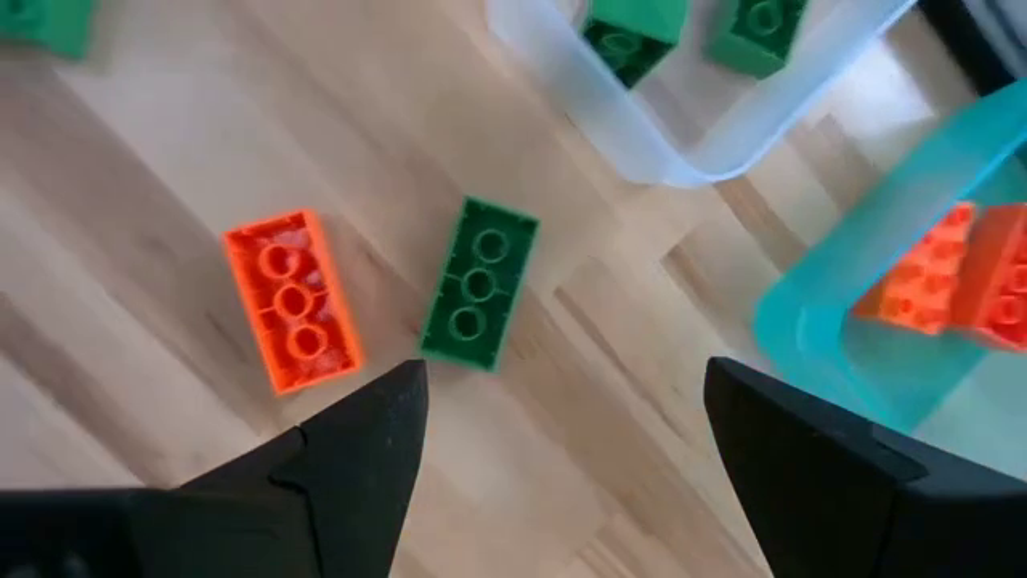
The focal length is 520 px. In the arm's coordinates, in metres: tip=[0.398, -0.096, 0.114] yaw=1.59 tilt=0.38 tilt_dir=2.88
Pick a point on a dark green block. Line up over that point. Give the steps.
Dark green block: at (478, 280)
Spot straight below the gripper: (515, 332)
Offset right in the image ≈ -0.017 m
Offset up in the image ≈ 0.022 m
Image right, in the arm's axes = (cos(yaw), sin(yaw)) = (cos(1.59), sin(1.59)) = (-0.019, 1.000)
Image up, in the arm's axes = (-sin(yaw), cos(yaw)) = (-1.000, -0.019)
Move = offset right × image right + offset up × image up = -0.017 × (-0.019, 1.000) + 0.022 × (-1.000, -0.019) = (-0.022, -0.017) m
Goal = tip + move = (0.398, -0.096) + (-0.022, -0.017) = (0.376, -0.113) m
Length of the move = √((-0.022)² + (-0.017)²) = 0.028 m
Lined up before moving (within 0.02 m)? 0.028 ≥ 0.02, so no
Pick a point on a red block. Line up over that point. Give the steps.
Red block: at (292, 301)
Spot straight below the gripper: (515, 332)
Offset right in the image ≈ -0.088 m
Offset up in the image ≈ 0.014 m
Image right, in the arm's axes = (cos(yaw), sin(yaw)) = (cos(1.59), sin(1.59)) = (-0.019, 1.000)
Image up, in the arm's axes = (-sin(yaw), cos(yaw)) = (-1.000, -0.019)
Move = offset right × image right + offset up × image up = -0.088 × (-0.019, 1.000) + 0.014 × (-1.000, -0.019) = (-0.012, -0.088) m
Goal = tip + move = (0.398, -0.096) + (-0.012, -0.088) = (0.386, -0.184) m
Length of the move = √((-0.012)² + (-0.088)²) = 0.089 m
Lined up before moving (within 0.02 m)? 0.089 ≥ 0.02, so no
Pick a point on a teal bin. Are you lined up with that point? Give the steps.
Teal bin: at (835, 323)
Spot straight below the gripper: (515, 332)
Offset right in the image ≈ 0.112 m
Offset up in the image ≈ 0.007 m
Image right, in the arm's axes = (cos(yaw), sin(yaw)) = (cos(1.59), sin(1.59)) = (-0.019, 1.000)
Image up, in the arm's axes = (-sin(yaw), cos(yaw)) = (-1.000, -0.019)
Move = offset right × image right + offset up × image up = 0.112 × (-0.019, 1.000) + 0.007 × (-1.000, -0.019) = (-0.009, 0.112) m
Goal = tip + move = (0.398, -0.096) + (-0.009, 0.112) = (0.389, 0.016) m
Length of the move = √((-0.009)² + 0.112²) = 0.112 m
Lined up (within 0.02 m)? 0.112 ≥ 0.02, so no
